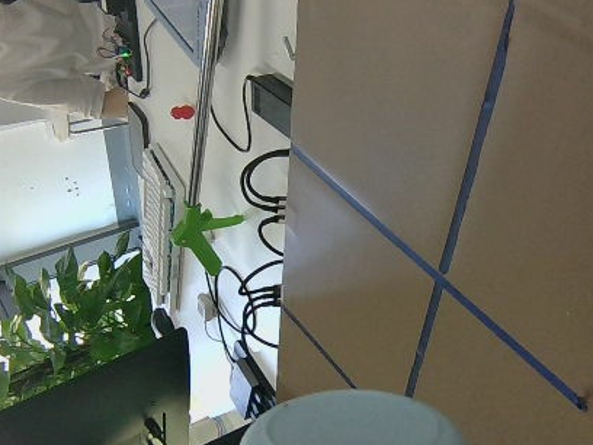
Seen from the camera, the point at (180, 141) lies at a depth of 119.4 cm.
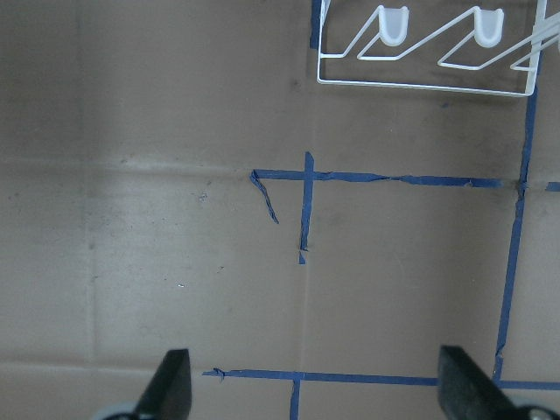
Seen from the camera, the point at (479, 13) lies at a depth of 28.0 cm.
